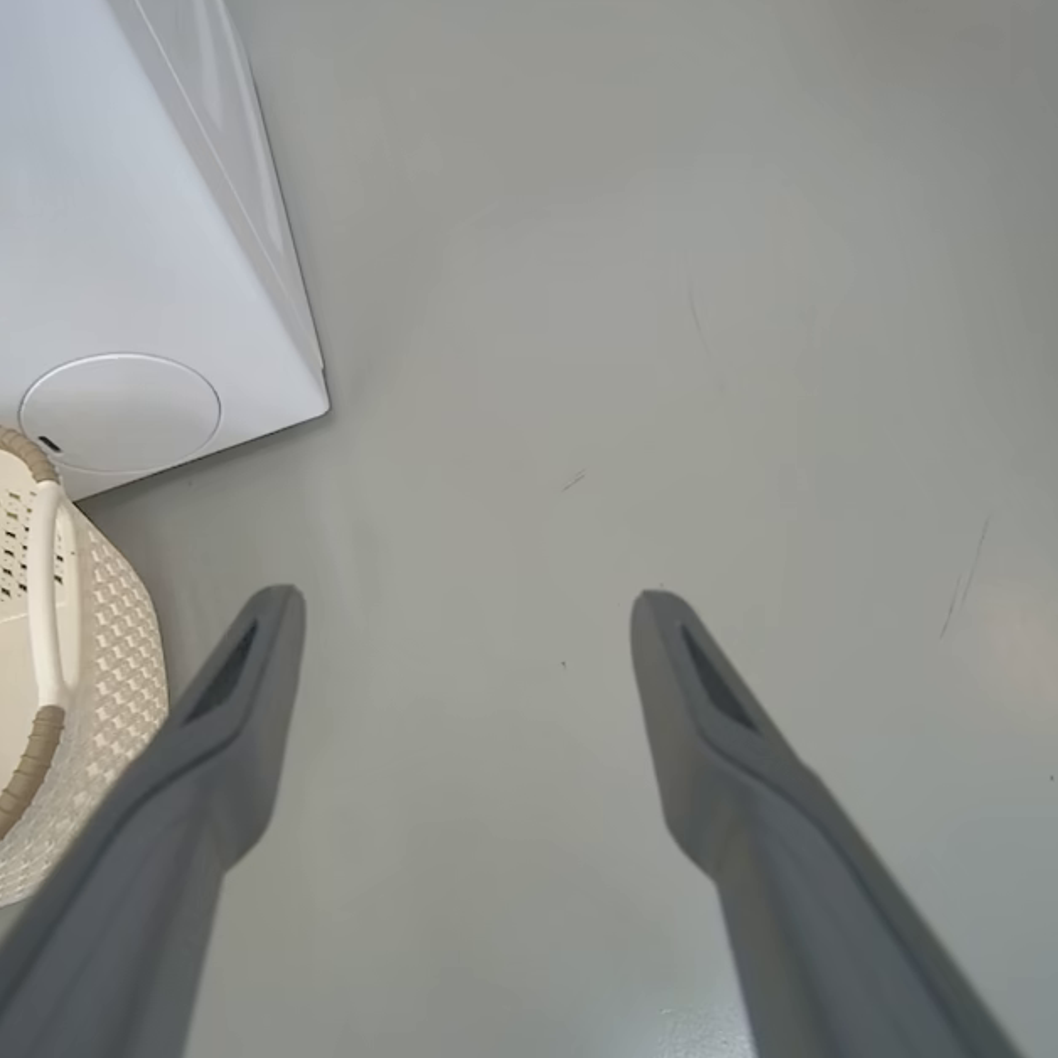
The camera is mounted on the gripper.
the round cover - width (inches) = 4.1
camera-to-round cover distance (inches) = 17.9
